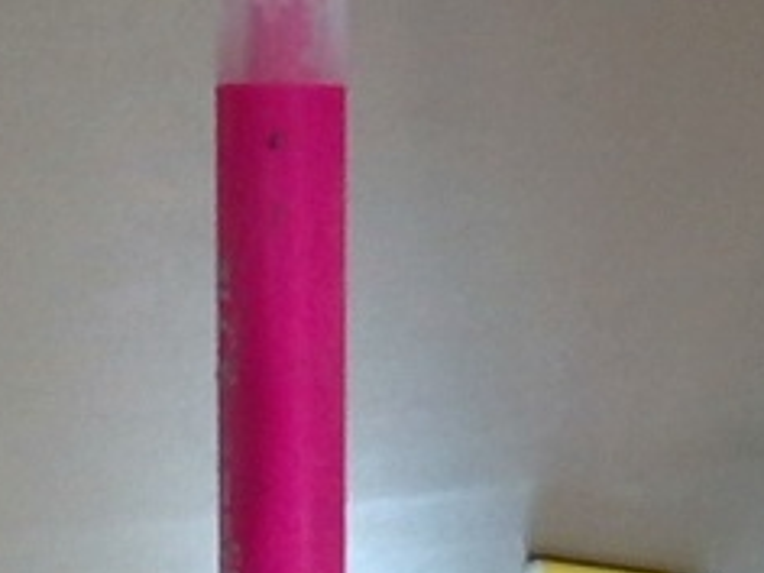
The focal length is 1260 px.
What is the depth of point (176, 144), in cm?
36.4
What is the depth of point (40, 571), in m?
0.61
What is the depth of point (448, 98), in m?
0.36
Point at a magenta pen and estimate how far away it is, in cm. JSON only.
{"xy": [283, 322], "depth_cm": 13.8}
